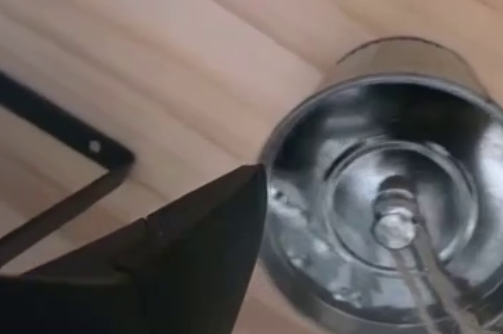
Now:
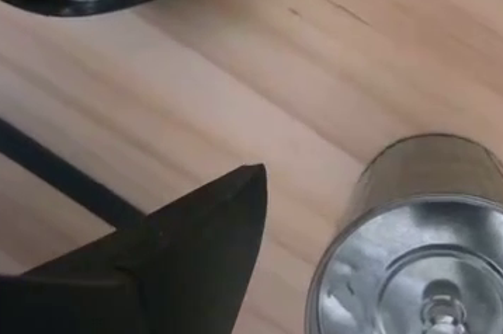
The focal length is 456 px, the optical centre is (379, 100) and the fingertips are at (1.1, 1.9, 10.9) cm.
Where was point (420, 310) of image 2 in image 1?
[372, 203]
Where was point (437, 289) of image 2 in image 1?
[391, 184]
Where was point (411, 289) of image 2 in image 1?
[363, 182]
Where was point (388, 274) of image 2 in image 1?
[338, 166]
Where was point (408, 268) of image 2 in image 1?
[360, 160]
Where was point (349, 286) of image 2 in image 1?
[295, 184]
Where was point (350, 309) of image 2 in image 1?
[296, 203]
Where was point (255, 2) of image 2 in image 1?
out of view
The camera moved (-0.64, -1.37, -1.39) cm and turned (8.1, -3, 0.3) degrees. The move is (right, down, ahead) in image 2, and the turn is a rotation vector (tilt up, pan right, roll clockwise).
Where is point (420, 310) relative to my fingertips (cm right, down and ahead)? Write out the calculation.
Match in image 1: (372, 203)
Lens distortion: small
Corrected for the turn = (372, 203) rotated by (-8.1, 3, -0.3) degrees = (397, 274)
Parallax in y = 274 - 310 = -36 px
Pixels from centre = 274 - 100 = 174 px
Depth = (focal length · move down - pixels from centre · move ahead) / parallax = (456 · (-1.37) - 174 · (-1.39)) / (-36) = (-624.72 - (-241.86)) / (-36) = -382.86 / (-36) = 10.6 cm
Right of the camera = (x - centre x) · depth / focal length = (420 - 379) · 10.6 / 456 = 1.0 cm
Down from the camera = (y - centre y) · depth / focal length = (310 - 100) · 10.6 / 456 = 4.9 cm
From the fingertips = (right, down, depth) - fingertips = (1.0, 4.9, 10.6) - (1.1, 1.9, 10.9) = (-0.1, 3.0, -0.3) cm
Would the fingertips close on that exact spot? no
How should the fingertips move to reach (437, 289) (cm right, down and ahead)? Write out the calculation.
Match in image 1: (391, 184)
Lens distortion: small
Corrected for the turn = (391, 184) rotated by (-8.1, 3, -0.3) degrees = (417, 253)
Parallax in y = 253 - 289 = -36 px
Pixels from centre = 253 - 100 = 153 px
Depth = (focal length · move down - pixels from centre · move ahead) / parallax = (456 · (-1.37) - 153 · (-1.39)) / (-36) = (-624.72 - (-212.67)) / (-36) = -412.05 / (-36) = 11.4 cm
Right of the camera = (x - centre x) · depth / focal length = (437 - 379) · 11.4 / 456 = 1.5 cm
Down from the camera = (y - centre y) · depth / focal length = (289 - 100) · 11.4 / 456 = 4.7 cm
From the fingertips = (right, down, depth) - fingertips = (1.5, 4.7, 11.4) - (1.1, 1.9, 10.9) = (0.4, 2.8, 0.5) cm
Would the fingertips close on that exact spot? no
